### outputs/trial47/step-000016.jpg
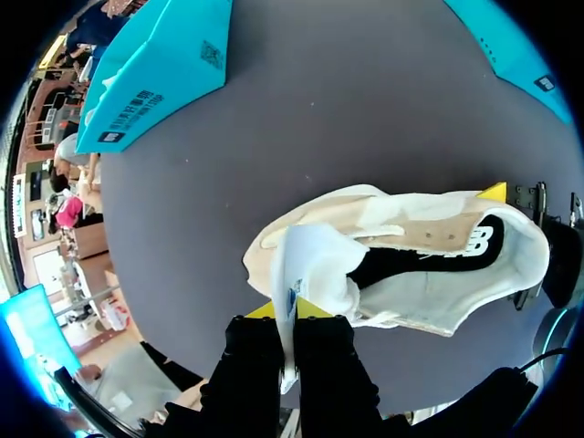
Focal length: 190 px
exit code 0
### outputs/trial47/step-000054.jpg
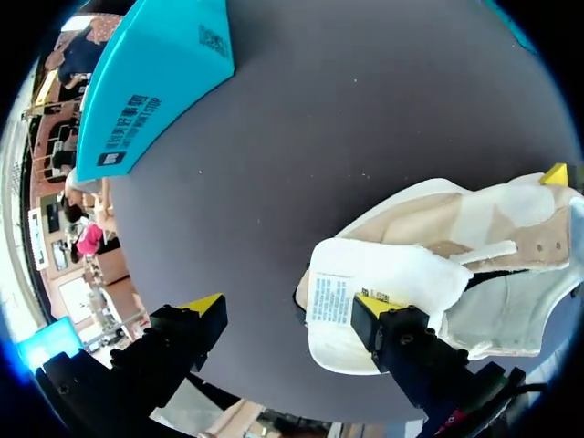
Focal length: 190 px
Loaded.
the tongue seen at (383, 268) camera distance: 89 millimetres
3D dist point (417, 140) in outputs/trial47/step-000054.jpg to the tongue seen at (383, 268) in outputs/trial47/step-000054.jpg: 107 millimetres
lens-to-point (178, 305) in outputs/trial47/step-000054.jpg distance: 324 millimetres
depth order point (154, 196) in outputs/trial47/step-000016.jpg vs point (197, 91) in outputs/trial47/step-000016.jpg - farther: point (154, 196) in outputs/trial47/step-000016.jpg
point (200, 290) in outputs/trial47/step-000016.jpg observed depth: 287 millimetres
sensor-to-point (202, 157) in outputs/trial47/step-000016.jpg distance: 239 millimetres
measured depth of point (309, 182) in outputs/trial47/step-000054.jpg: 163 millimetres
